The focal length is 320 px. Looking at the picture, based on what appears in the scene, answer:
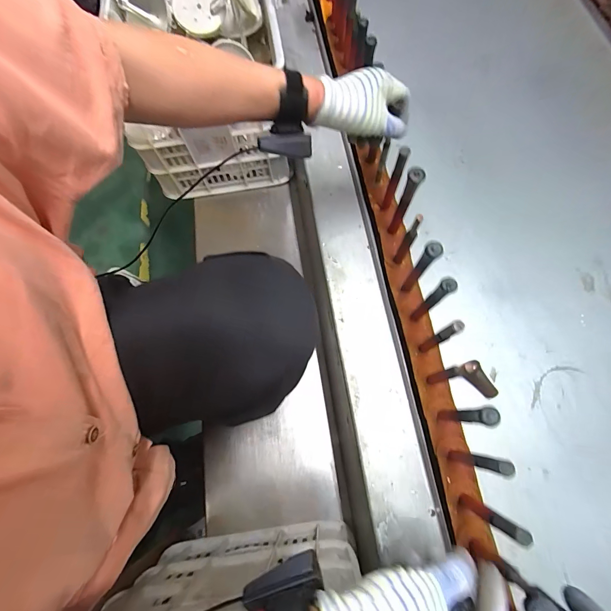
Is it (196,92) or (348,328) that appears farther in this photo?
(348,328)

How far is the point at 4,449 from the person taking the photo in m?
0.161

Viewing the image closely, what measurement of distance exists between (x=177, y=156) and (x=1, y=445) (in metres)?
0.694

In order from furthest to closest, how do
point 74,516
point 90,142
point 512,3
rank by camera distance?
point 512,3
point 90,142
point 74,516

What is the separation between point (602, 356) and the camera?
0.490 m

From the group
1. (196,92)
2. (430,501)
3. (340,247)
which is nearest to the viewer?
(196,92)

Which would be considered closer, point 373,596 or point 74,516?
point 74,516

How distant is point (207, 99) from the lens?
34.4 cm

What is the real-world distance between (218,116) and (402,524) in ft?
1.854

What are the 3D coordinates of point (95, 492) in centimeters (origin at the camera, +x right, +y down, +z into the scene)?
(-15.7, 13.9, 23.8)

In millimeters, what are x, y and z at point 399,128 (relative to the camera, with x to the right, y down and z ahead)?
(134, -252, 453)

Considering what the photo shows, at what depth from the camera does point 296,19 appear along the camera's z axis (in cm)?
80.6

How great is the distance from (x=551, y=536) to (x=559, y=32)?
3.596 feet

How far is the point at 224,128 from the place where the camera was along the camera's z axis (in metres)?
0.672

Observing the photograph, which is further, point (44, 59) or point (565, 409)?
point (565, 409)

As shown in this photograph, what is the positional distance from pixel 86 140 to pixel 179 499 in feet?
2.221

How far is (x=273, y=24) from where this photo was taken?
0.622m

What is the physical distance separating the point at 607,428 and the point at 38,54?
0.745m

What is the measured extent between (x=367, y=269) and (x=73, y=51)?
17.72 inches

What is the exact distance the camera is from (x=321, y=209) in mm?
605

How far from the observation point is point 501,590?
28.1 cm

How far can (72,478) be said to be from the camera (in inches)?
8.00

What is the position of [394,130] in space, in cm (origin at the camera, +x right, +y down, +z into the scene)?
(12.8, -25.2, 45.7)
